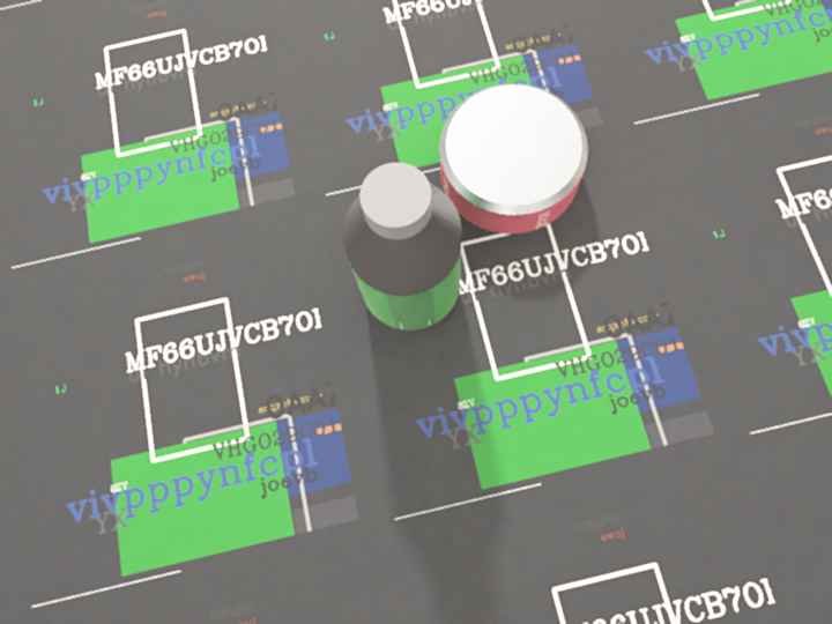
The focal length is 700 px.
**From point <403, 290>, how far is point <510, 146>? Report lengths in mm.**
127 mm

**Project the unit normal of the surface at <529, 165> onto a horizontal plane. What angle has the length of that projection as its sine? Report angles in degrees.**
0 deg

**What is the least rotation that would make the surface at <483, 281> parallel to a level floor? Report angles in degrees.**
0 deg

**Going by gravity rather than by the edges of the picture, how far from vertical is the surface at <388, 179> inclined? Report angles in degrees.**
90 deg

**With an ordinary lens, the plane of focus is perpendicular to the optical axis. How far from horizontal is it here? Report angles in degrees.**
17 deg

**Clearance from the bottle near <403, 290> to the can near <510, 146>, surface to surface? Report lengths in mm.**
26 mm

